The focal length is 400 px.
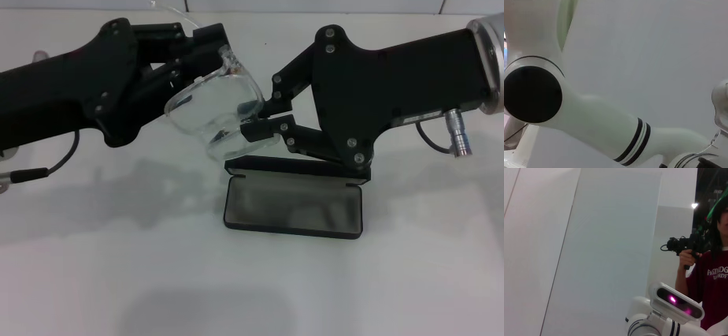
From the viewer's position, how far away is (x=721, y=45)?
0.56m

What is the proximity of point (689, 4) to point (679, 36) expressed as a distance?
4.4 cm

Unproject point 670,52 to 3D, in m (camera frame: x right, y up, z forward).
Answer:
(0.077, 0.045, 0.567)

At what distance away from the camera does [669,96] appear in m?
0.58

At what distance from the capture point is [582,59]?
1.930 ft

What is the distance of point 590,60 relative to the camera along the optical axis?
1.925ft

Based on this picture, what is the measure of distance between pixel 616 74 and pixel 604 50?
0.04 metres

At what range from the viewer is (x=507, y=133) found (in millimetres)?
2086

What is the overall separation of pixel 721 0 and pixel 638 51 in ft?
0.43

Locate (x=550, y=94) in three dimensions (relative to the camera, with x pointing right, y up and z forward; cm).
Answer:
(-5.8, -0.9, 35.6)

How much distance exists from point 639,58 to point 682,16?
8.2 centimetres

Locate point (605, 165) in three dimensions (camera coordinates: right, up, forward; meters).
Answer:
(-0.017, -0.131, 0.639)

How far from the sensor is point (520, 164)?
1721 millimetres

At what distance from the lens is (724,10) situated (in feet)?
1.80

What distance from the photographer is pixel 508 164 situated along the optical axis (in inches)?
67.29

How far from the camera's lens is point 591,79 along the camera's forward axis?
1.939 feet

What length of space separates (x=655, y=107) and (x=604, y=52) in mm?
110

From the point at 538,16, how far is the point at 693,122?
30.5cm
